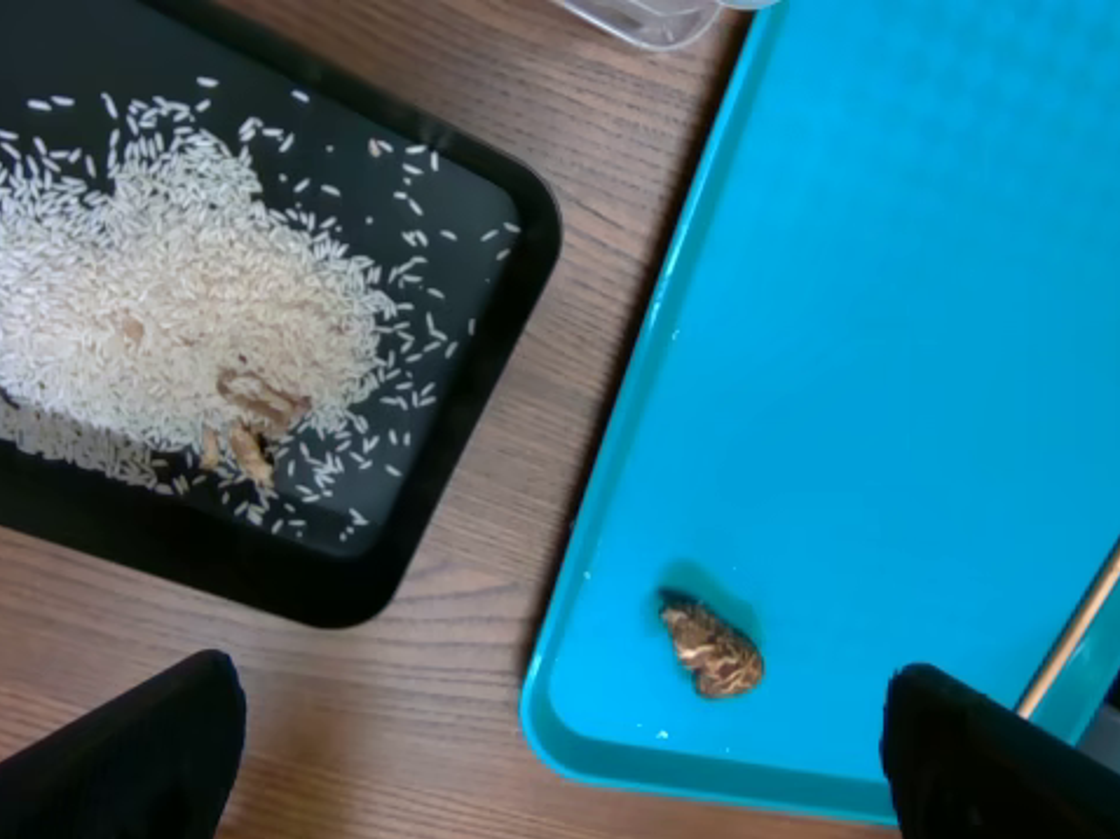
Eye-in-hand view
In the photo, the tray at pixel x=973, y=282 appears, relative to the small brown food scrap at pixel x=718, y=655, more to the right.
Along the image's vertical axis, the tray at pixel x=973, y=282 is displaced from the small brown food scrap in this direction: up.
